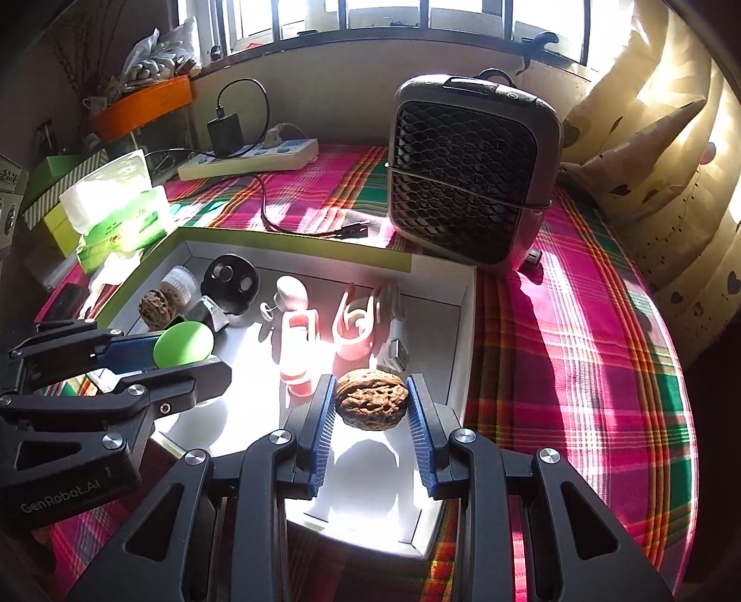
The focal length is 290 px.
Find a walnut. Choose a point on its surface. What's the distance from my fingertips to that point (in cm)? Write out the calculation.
Where the fingertips would meet: at (370, 389), depth: about 12.9 cm
Walnut: at (372, 403), depth: about 10.3 cm
Ahead = object depth - fingertip depth = 10.3 - 12.9 = -2.6 cm
Right of the fingertips: about 0.0 cm
Down from the fingertips: about -0.2 cm
Distance = sqrt(ahead^2 + right^2 + down^2) = sqrt((-2.6)^2 + 0.0^2 + (-0.2)^2) = 2.6 cm
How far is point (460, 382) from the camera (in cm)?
12.5
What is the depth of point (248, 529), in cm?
4.4
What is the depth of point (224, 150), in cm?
36.6
